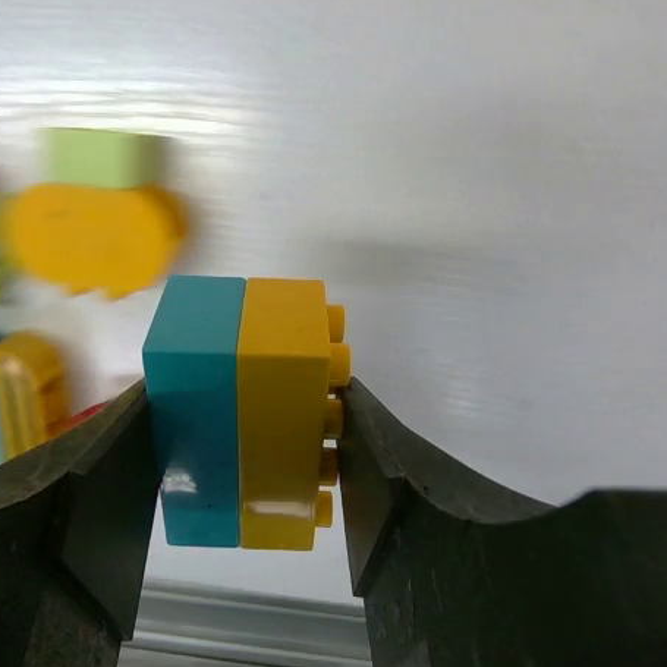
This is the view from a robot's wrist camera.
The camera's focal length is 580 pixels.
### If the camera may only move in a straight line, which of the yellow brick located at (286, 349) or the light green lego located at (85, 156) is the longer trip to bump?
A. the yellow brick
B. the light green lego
B. the light green lego

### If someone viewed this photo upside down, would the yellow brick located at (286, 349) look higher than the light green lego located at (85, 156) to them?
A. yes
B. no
A. yes

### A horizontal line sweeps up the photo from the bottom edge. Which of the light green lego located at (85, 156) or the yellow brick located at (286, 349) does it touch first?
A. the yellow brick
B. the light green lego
A. the yellow brick

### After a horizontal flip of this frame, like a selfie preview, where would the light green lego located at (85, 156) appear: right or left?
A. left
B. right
B. right

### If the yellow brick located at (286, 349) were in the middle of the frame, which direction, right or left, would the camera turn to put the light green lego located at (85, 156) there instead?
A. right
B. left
B. left

